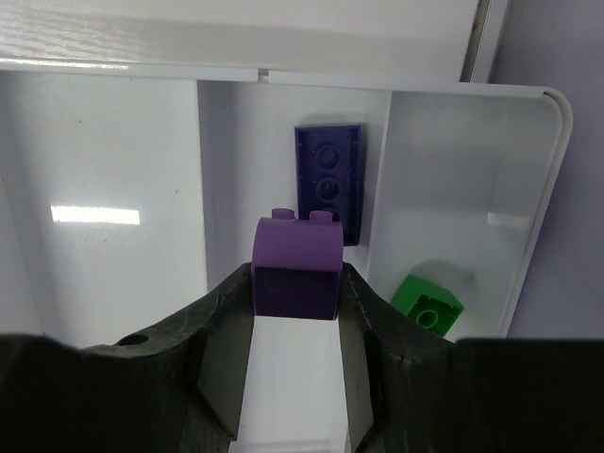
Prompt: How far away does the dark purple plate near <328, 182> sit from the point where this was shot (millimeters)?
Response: 184 mm

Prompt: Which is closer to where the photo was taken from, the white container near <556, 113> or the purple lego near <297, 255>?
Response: the purple lego

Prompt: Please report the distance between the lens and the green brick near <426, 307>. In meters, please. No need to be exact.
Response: 0.21 m

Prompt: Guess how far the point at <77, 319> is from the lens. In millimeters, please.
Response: 215 mm

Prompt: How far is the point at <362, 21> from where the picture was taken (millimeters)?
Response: 172 mm

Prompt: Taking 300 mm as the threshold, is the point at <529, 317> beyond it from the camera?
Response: no

